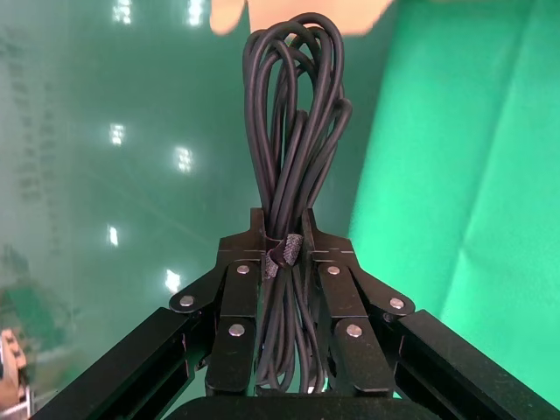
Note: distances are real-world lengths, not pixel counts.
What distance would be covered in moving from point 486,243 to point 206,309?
31.0cm

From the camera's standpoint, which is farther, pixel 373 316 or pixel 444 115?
pixel 444 115

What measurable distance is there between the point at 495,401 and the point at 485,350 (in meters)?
0.328

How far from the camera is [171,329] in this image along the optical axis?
0.314 ft

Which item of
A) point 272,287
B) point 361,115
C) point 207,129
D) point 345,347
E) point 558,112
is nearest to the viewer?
point 345,347

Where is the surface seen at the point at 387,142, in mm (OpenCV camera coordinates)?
(104, -66, 377)

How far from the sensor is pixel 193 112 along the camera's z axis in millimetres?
545

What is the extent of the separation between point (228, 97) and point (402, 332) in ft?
1.455

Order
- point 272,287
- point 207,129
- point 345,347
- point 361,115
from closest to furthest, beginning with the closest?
point 345,347
point 272,287
point 361,115
point 207,129

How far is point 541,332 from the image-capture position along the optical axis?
12.93 inches

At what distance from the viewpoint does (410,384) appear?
0.101 metres

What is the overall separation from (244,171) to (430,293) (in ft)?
0.874

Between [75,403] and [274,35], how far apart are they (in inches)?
5.20

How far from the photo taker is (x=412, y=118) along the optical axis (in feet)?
1.177

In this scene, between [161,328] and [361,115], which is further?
[361,115]

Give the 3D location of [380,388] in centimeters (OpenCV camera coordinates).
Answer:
(2.0, 3.6, 7.8)

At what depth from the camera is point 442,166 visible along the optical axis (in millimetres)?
352

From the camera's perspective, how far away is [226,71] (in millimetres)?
488

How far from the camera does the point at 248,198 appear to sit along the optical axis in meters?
0.510

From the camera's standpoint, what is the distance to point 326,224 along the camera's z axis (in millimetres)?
439

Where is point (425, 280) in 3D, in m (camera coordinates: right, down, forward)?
(0.143, 0.069, 0.380)

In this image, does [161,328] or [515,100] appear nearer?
[161,328]

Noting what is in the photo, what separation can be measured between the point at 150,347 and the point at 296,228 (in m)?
0.083
